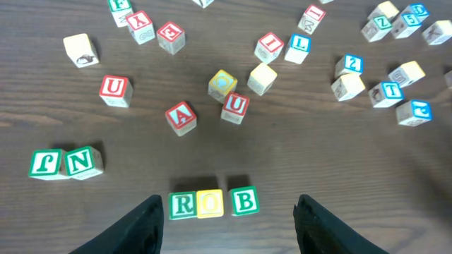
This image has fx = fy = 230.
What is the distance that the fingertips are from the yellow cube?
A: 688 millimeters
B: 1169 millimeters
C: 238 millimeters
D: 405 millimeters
C
